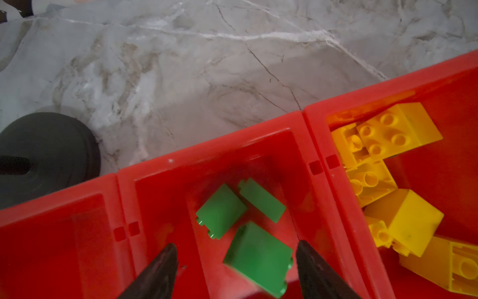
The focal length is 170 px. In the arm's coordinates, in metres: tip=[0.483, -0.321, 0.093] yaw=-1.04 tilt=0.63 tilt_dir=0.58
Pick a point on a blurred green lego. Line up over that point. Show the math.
Blurred green lego: at (258, 259)
Where the gripper would land: (236, 235)
Error right in the picture ≈ 0.017 m
Error up in the picture ≈ -0.013 m
Picture right, in the arm's axes = (cos(yaw), sin(yaw)) = (cos(-1.04), sin(-1.04)) = (0.506, -0.862)
Picture up, in the arm's axes = (-sin(yaw), cos(yaw)) = (0.862, 0.506)
Move = error right * picture right + error up * picture up = 0.017 * (0.506, -0.862) + (-0.013) * (0.862, 0.506) = (-0.003, -0.021) m
Goal = tip + move = (0.483, -0.321) + (-0.003, -0.021) = (0.480, -0.342) m
Distance to move = sqrt((-0.003)^2 + (-0.021)^2) = 0.021 m
Lined up before moving (within 0.02 m)? 0.021 >= 0.02, so no
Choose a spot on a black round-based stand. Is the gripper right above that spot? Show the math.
Black round-based stand: at (47, 155)
Where the gripper would land: (236, 235)
Error right in the picture ≈ -0.192 m
Error up in the picture ≈ 0.066 m
Picture right, in the arm's axes = (cos(yaw), sin(yaw)) = (cos(-1.04), sin(-1.04)) = (0.506, -0.862)
Picture up, in the arm's axes = (-sin(yaw), cos(yaw)) = (0.862, 0.506)
Move = error right * picture right + error up * picture up = -0.192 * (0.506, -0.862) + 0.066 * (0.862, 0.506) = (-0.040, 0.199) m
Goal = tip + move = (0.483, -0.321) + (-0.040, 0.199) = (0.443, -0.122) m
Distance to move = sqrt((-0.040)^2 + 0.199^2) = 0.203 m
Lined up (within 0.02 m)? 0.203 >= 0.02, so no
